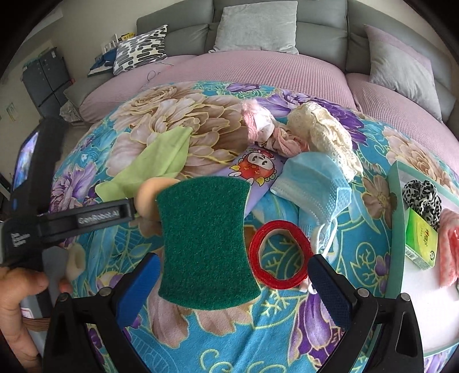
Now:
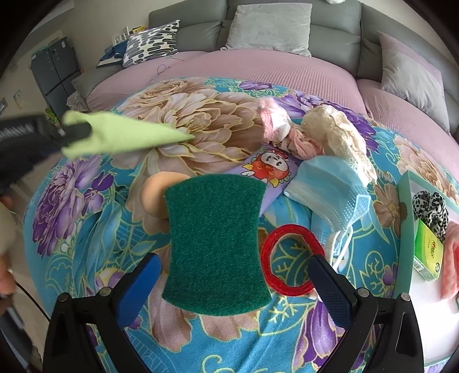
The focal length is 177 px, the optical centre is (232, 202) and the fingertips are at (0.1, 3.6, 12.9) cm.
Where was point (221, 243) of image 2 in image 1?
[210, 241]
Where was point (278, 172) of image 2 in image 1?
[264, 171]
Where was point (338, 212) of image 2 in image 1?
[322, 206]
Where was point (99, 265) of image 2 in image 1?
[99, 269]
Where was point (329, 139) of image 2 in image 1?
[312, 135]
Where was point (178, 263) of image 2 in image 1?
[172, 262]
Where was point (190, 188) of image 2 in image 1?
[179, 191]
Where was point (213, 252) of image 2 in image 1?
[203, 250]
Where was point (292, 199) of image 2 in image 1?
[279, 196]
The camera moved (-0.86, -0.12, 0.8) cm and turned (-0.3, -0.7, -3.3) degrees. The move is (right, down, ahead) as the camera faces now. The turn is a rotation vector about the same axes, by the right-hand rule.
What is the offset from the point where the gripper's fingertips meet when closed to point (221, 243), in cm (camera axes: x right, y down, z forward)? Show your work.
Same point in image 1: (210, 241)
Lens distortion: too large to triangulate
Depth by eye ≈ 11.2 cm
Right of the camera = (x - centre x) · depth / focal length = (221 - 232) · 11.2 / 177 = -0.7 cm
Down from the camera = (y - centre y) · depth / focal length = (243 - 202) · 11.2 / 177 = 2.6 cm
Offset = (right, down, depth) - fingertips = (-0.7, 2.6, 11.2) - (0.1, 3.6, 12.9) = (-0.8, -1.0, -1.7) cm
Would the fingertips close on that exact spot? maybe
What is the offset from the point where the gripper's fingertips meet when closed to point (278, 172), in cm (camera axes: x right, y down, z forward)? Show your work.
Same point in image 1: (264, 171)
Lens distortion: too large to triangulate
Depth by eye ≈ 16.2 cm
Right of the camera ≈ 4.3 cm
Down from the camera ≈ -2.9 cm
Offset = (right, down, depth) - fingertips = (4.3, -2.9, 16.2) - (0.1, 3.6, 12.9) = (4.2, -6.5, 3.3) cm
Would the fingertips close on that exact spot? no
